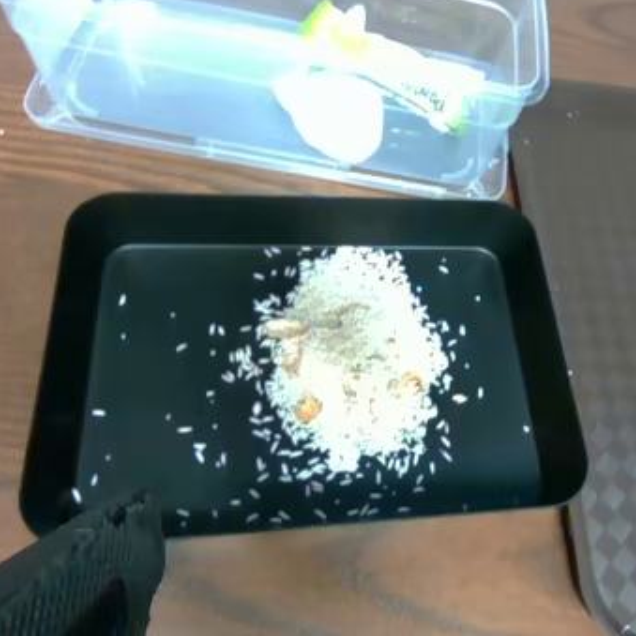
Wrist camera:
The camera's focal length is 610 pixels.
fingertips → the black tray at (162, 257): 31.7 cm
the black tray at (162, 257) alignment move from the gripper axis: left: 14.8 cm, down: 6.8 cm
